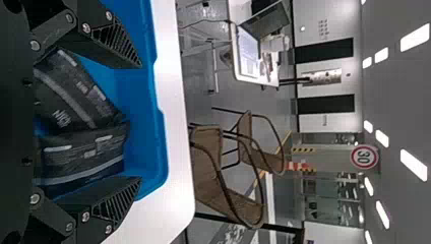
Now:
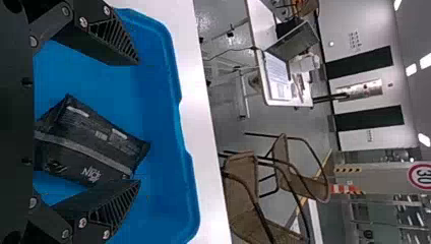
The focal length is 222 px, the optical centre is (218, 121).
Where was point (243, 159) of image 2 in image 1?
[209, 131]
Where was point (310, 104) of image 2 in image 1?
[276, 84]
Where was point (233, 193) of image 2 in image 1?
[198, 162]
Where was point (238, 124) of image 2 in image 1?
[207, 98]
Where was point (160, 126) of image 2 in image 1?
[134, 83]
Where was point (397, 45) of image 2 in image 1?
[359, 38]
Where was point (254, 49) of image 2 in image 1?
[228, 22]
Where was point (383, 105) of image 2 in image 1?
[340, 93]
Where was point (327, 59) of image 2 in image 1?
[297, 44]
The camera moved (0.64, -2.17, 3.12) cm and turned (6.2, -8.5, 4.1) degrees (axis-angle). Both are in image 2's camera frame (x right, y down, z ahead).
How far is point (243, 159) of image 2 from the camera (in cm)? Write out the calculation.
Match in image 1: (209, 131)
Lens distortion: small
With the camera's turn undone = (209, 131) rotated by (-6.2, 8.5, -4.1) degrees = (244, 155)
Shift in y = 155 - 159 = -4 px, too small to triangulate
Estimated depth ≈ 135.1 cm
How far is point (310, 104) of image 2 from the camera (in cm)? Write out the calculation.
Match in image 1: (276, 84)
Lens distortion: small
With the camera's turn undone = (276, 84) rotated by (-6.2, 8.5, -4.1) degrees = (310, 102)
Shift in y = 102 - 104 = -2 px, too small to triangulate
Estimated depth ≈ 186.8 cm
